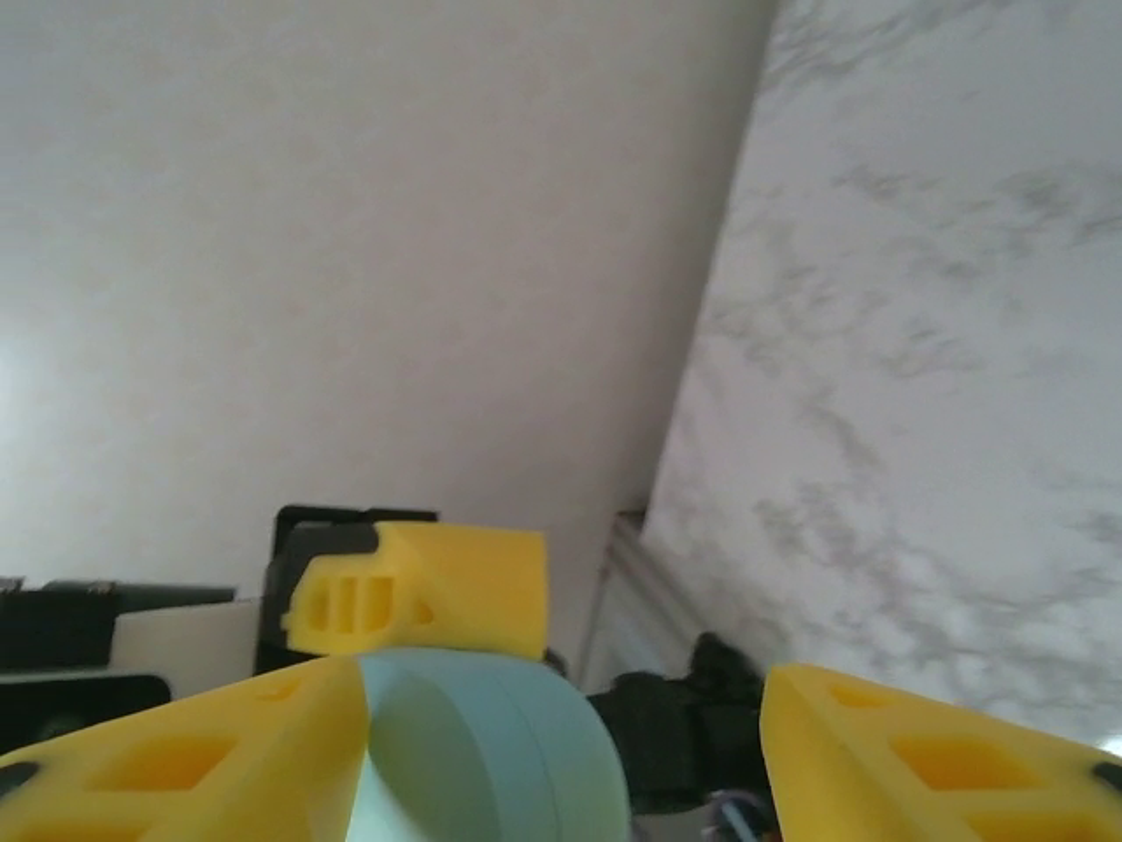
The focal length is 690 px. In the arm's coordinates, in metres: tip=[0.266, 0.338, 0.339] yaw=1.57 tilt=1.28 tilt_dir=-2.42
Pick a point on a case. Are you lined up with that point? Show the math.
Case: at (500, 756)
Going straight down, the gripper lands at: (571, 681)
Gap right in the image ≈ 0.006 m (as if seen from straight overhead; perspective puts the point's pixel left of the landing spot)
Gap up in the image ≈ -0.008 m
Image right, in the arm's axes = (cos(yaw), sin(yaw)) = (cos(1.57), sin(1.57)) = (0.001, 1.000)
Image up, in the arm's axes = (-sin(yaw), cos(yaw)) = (-1.000, 0.001)
Move = gap right * image right + gap up * image up = 0.006 * (0.001, 1.000) + (-0.008) * (-1.000, 0.001) = (0.008, 0.006) m
Target = tip + move = (0.266, 0.338) + (0.008, 0.006) = (0.274, 0.344) m
Distance to move = sqrt(0.008^2 + 0.006^2) = 0.010 m
Lined up (within 0.02 m)? 0.010 < 0.02, so yes
